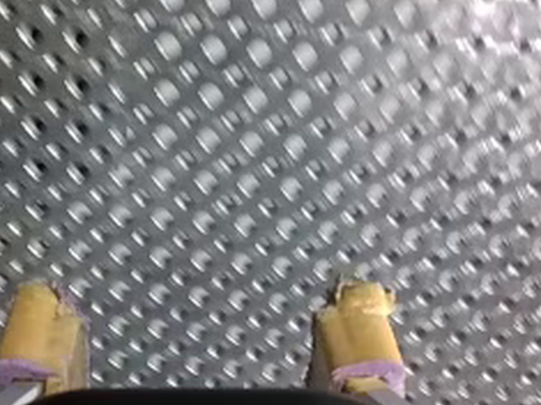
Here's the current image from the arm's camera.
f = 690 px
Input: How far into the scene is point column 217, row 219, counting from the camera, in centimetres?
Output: The camera sees point column 217, row 219 at a depth of 32.9 centimetres.
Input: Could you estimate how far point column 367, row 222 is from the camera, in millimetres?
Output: The distance between the lens and point column 367, row 222 is 333 millimetres.
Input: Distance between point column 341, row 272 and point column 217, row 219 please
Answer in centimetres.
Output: Straight-line distance, point column 341, row 272 to point column 217, row 219: 6.6 centimetres.
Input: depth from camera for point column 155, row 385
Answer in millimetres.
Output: In this image, the depth of point column 155, row 385 is roughly 359 millimetres.
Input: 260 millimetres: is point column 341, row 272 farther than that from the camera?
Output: yes
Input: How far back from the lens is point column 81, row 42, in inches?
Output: Looking through the camera, point column 81, row 42 is about 11.6 inches away.
